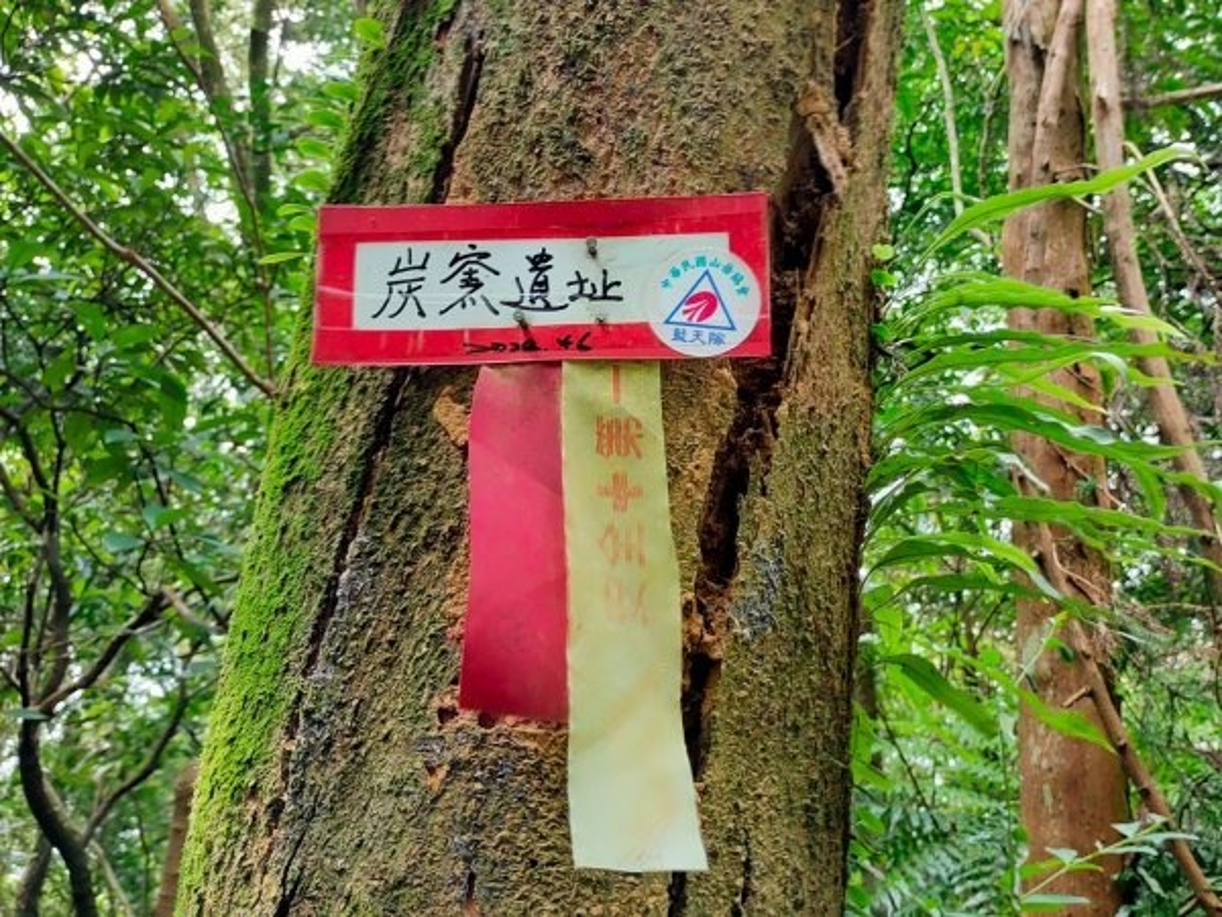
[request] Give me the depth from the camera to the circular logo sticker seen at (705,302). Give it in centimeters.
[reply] approx. 70 cm
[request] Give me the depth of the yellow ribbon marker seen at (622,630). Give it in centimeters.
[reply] approx. 66 cm
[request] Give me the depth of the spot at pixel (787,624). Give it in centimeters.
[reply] approx. 69 cm
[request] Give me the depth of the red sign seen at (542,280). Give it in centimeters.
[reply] approx. 70 cm
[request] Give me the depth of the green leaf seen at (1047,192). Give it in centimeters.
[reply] approx. 86 cm
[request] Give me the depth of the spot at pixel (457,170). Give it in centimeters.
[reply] approx. 72 cm
